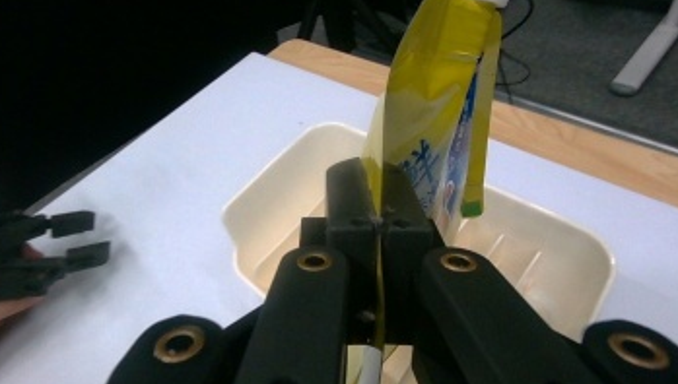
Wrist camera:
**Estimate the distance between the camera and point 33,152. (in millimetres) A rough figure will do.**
The depth is 666 mm.

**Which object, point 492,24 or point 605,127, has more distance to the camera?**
My answer is point 605,127.

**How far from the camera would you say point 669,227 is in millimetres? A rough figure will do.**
Its depth is about 355 mm.

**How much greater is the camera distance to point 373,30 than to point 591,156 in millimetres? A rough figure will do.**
by 1007 mm

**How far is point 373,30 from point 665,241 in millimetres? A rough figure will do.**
I'd say 1255 mm.

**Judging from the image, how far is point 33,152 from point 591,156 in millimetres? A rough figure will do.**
I'd say 791 mm.

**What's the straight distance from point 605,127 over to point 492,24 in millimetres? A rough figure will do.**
I'd say 1542 mm.

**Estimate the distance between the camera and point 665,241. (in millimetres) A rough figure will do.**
Around 348 mm.

